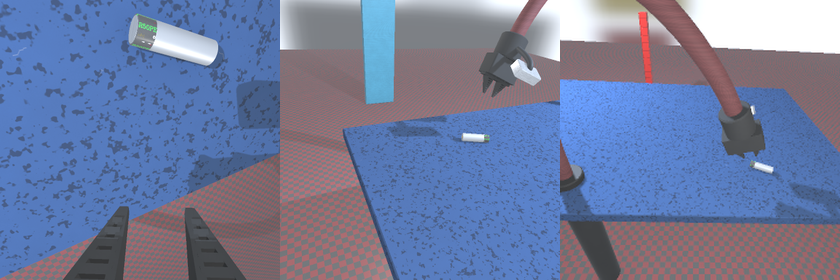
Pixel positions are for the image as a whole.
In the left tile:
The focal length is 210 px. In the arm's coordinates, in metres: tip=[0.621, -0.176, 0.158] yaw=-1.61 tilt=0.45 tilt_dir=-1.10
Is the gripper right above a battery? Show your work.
Battery: pixel (171, 40)
Where the gripper would land: (112, 132)
Gap right in the picture ≈ 0.044 m
Gap up in the picture ≈ 0.074 m
Picture right, in the arm's axes = (cos(yaw), sin(yaw)) = (cos(-1.61), sin(-1.61)) = (-0.039, -0.999)
Picture up, in the arm's axes = (-sin(yaw), cos(yaw)) = (0.999, -0.039)
Move = gap right × picture right + gap up × picture up = 0.044 × (-0.039, -0.999) + 0.074 × (0.999, -0.039) = (0.072, -0.047) m
Target = tip + move = (0.621, -0.176) + (0.072, -0.047) = (0.693, -0.223) m
Length of the move = √(0.072² + (-0.047)²) = 0.086 m
Lined up (within 0.02 m)? 0.086 ≥ 0.02, so no
